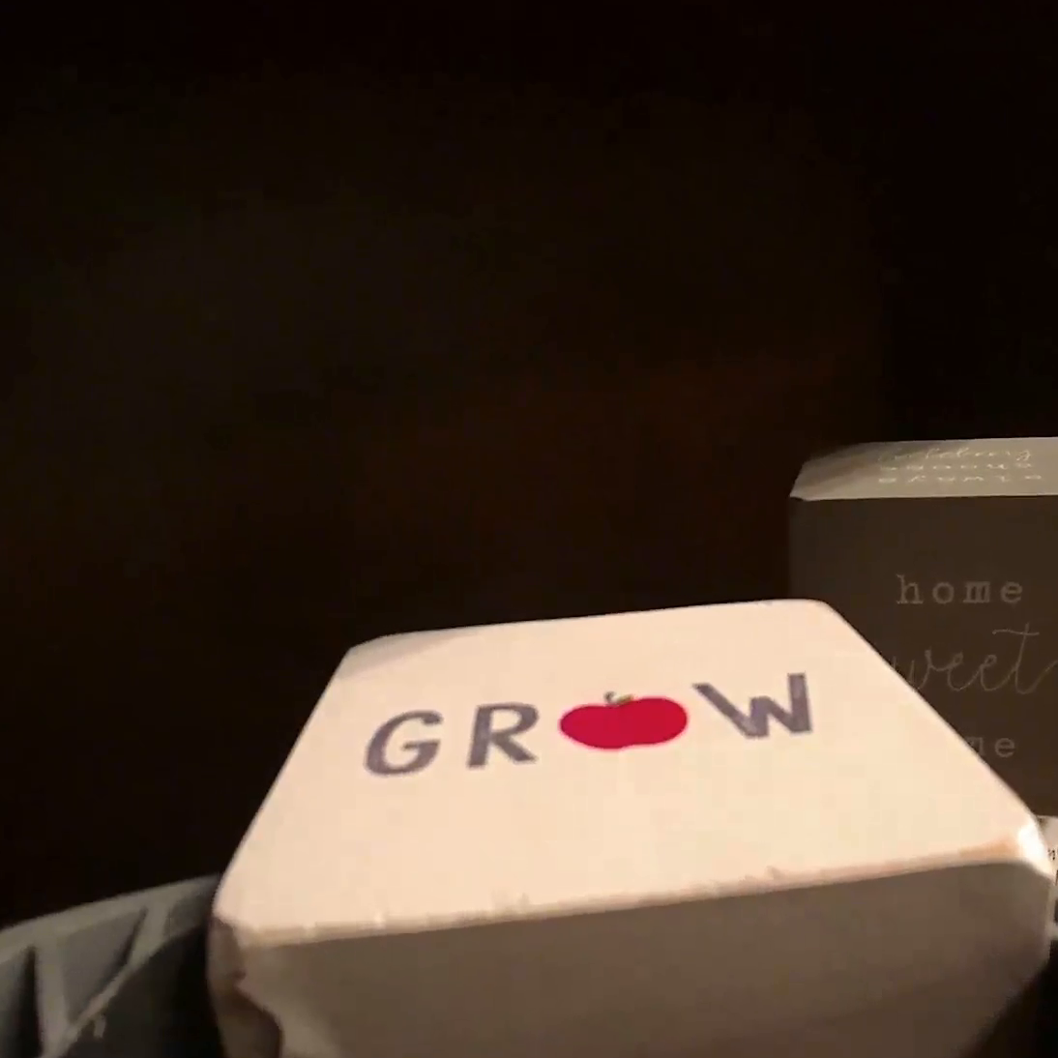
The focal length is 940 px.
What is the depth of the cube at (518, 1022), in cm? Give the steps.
Actual size ≈ 7.4 cm
Edges: (227, 1053), (1039, 969)
Size in the image = √((1039 − 227)² + (1053 − 969)²) = 816 px
Distance = focal length × actual size ÷ size in the image = 940 × 7.4 ÷ 816 = 8.5 cm
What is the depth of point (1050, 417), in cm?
53.0
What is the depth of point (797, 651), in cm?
12.0
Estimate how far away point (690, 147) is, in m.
0.424
